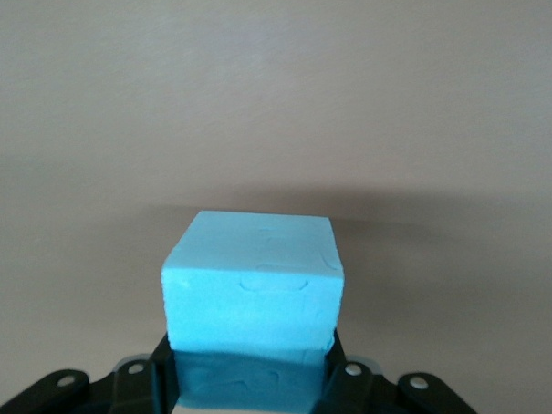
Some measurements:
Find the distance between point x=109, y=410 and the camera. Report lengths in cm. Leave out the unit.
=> 9.2
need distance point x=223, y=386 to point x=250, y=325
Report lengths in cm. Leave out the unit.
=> 3.0
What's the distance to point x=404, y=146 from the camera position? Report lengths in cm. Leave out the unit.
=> 20.6
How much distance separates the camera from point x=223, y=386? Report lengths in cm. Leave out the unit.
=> 13.2
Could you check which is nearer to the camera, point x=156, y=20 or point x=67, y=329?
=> point x=156, y=20
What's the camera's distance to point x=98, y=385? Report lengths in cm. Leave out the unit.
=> 11.3
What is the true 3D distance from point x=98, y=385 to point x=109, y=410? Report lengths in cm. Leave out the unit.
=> 2.4
